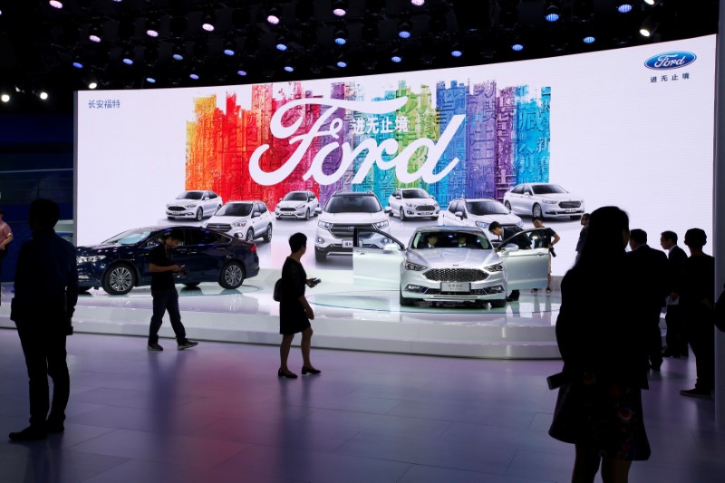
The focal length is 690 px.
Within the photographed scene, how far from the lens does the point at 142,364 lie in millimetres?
7410

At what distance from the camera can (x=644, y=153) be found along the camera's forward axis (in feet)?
39.5

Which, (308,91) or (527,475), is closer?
(527,475)

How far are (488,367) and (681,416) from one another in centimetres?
225

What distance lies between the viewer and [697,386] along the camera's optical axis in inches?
240

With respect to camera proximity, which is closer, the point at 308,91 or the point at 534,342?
the point at 534,342

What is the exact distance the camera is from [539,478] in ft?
13.1

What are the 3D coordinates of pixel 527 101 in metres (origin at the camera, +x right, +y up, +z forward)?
(3.18, 2.68, 13.21)

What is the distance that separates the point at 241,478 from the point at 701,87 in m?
10.6

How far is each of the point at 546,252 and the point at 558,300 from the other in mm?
960

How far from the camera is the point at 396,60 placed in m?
14.7

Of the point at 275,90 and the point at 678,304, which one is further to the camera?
the point at 275,90

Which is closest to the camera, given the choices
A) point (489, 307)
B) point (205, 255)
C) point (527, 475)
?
point (527, 475)

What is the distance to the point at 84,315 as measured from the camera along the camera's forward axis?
9.92m

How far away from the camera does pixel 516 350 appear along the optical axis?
7.74 metres

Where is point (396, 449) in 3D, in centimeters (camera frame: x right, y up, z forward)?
(22, -136, 450)

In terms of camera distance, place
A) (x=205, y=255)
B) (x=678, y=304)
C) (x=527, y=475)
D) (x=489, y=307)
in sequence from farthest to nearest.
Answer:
(x=205, y=255)
(x=489, y=307)
(x=678, y=304)
(x=527, y=475)

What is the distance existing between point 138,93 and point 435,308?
31.3 ft

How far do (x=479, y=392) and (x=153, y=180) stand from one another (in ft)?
37.4

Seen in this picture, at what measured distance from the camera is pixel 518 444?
4629 mm

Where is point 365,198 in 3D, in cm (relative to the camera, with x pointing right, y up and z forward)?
(6, 87, 1399)

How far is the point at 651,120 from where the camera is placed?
39.3 feet

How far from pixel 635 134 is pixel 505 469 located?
9.56 m
